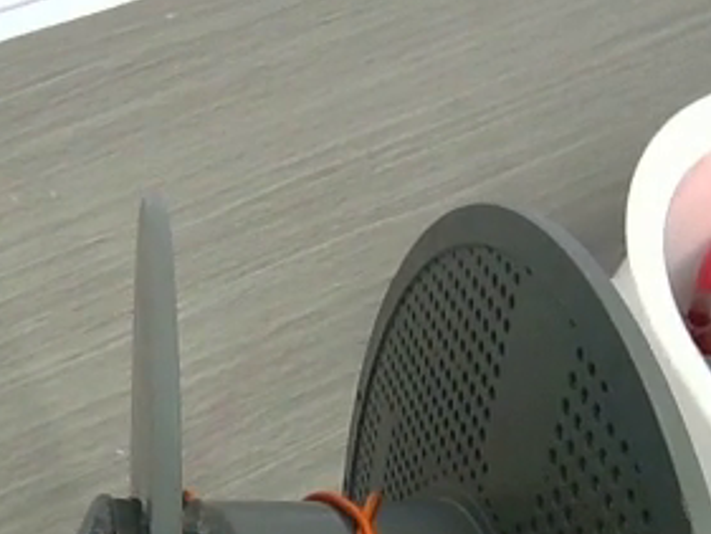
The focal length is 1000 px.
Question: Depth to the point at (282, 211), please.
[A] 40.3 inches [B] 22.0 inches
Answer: B

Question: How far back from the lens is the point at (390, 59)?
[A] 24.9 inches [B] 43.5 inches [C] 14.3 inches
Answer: A

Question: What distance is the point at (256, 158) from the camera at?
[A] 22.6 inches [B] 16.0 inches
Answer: A

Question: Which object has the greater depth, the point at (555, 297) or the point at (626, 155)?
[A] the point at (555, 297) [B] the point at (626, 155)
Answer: B

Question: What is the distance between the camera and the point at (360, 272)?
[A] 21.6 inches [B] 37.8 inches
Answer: A

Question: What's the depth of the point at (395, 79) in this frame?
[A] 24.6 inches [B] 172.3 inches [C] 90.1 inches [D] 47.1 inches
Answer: A

